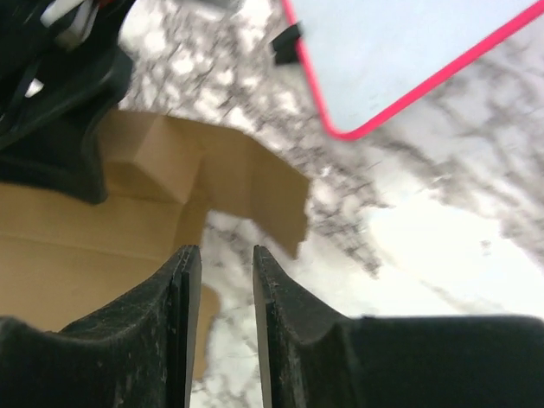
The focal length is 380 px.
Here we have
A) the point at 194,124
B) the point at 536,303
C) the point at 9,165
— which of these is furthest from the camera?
the point at 536,303

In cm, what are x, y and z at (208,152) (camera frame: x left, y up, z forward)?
(4.2, 3.3, 24.1)

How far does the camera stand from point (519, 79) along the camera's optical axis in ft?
1.133

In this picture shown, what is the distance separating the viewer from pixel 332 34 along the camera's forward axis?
0.979 ft

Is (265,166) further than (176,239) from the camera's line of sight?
No

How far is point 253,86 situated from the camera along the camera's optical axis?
342mm

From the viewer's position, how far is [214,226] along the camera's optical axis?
289mm

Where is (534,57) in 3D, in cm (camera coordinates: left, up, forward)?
(-23.4, 13.1, 35.5)

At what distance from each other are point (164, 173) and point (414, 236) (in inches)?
7.42

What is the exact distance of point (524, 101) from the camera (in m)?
0.336

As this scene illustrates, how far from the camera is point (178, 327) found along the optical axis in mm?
95

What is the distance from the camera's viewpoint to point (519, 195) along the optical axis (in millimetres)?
302

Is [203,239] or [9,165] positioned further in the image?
[203,239]

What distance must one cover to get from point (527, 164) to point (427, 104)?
0.090 metres

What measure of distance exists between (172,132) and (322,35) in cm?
16.1

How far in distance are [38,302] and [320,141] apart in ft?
0.830

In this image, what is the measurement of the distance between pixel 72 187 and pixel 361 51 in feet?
0.707

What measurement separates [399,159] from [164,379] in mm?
276

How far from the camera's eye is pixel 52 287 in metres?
0.265

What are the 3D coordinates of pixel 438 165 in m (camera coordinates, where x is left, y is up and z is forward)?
(-0.132, 0.031, 0.312)

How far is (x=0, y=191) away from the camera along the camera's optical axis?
292mm

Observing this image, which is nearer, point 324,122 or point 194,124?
point 194,124

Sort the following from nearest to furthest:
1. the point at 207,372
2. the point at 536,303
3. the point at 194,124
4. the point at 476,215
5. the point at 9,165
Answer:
the point at 9,165 < the point at 194,124 < the point at 207,372 < the point at 536,303 < the point at 476,215
